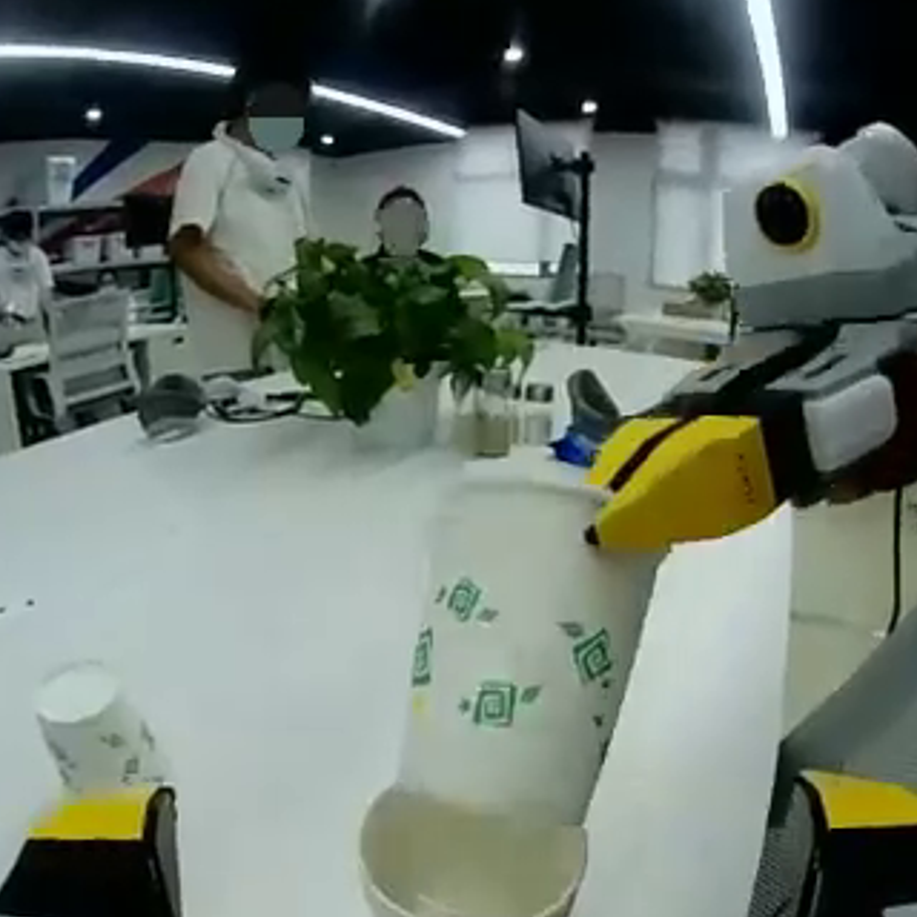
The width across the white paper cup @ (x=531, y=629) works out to 5.6 cm.
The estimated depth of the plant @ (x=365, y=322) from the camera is 74.3 cm.
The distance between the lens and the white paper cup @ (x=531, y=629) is 14.5 cm.
